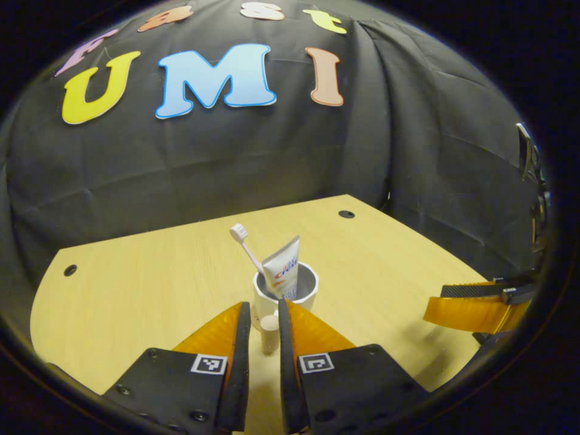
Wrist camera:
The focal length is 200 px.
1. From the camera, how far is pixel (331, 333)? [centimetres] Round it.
9 cm
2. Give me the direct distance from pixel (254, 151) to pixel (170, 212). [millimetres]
383 mm
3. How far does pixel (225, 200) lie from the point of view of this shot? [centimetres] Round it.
65 cm
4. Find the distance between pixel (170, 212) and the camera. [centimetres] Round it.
57 cm
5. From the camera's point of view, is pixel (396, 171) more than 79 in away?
No
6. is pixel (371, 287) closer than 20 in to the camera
Yes
